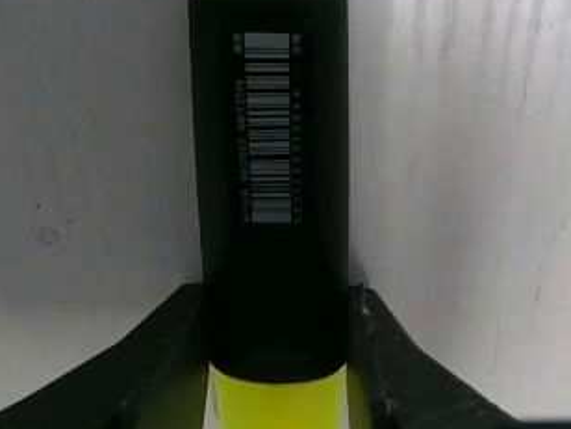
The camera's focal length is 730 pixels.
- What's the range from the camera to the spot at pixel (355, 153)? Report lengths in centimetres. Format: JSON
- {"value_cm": 13.1}
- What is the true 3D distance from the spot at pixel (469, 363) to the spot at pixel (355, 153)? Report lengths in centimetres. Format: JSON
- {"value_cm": 6.1}
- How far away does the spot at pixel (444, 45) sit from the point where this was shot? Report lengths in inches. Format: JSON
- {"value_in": 4.7}
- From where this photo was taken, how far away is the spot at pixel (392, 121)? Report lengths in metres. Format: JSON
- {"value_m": 0.128}
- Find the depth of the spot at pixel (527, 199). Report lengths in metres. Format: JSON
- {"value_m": 0.138}
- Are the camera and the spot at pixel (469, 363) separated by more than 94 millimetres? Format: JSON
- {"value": true}
